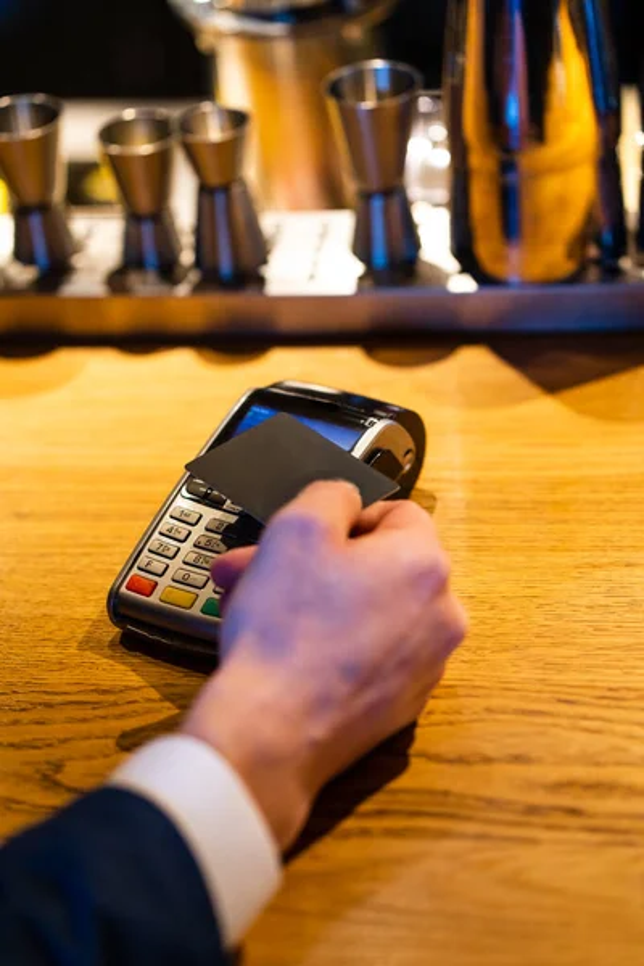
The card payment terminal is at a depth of 78 cm.
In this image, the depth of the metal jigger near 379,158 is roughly 95 cm.
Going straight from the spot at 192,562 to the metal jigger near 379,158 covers 29 cm.
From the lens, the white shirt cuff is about 61 cm away.
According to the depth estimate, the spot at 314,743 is 65 cm from the camera.
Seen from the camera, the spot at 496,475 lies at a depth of 86 cm.
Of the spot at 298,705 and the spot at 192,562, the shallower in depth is the spot at 298,705.
